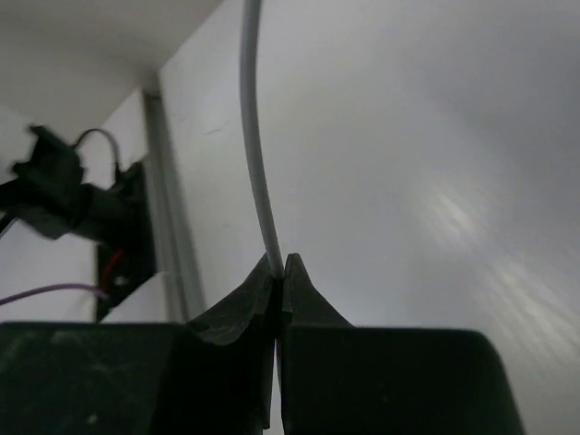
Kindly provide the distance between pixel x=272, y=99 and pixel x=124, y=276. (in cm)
25.1 cm.
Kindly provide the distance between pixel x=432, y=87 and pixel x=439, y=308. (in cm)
15.9 cm.
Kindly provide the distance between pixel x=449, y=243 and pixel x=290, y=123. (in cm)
19.1 cm.
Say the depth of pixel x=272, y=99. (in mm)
375 mm.
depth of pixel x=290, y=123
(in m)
0.342 m.
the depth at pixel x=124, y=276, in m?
0.402 m.
